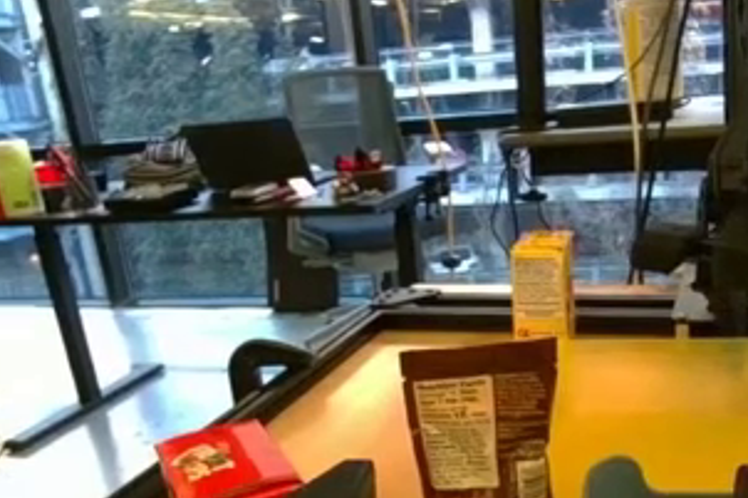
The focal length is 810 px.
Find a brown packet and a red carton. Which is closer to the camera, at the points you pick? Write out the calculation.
Brown packet: at (479, 387), depth ≈ 40.2 cm
Red carton: at (231, 474), depth ≈ 29.1 cm
Comparison: 29.1 < 40.2
Closer: red carton
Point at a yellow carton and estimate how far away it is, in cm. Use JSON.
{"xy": [546, 249], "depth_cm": 59.7}
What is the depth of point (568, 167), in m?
1.208
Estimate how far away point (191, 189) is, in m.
2.296
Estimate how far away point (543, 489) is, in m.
0.427
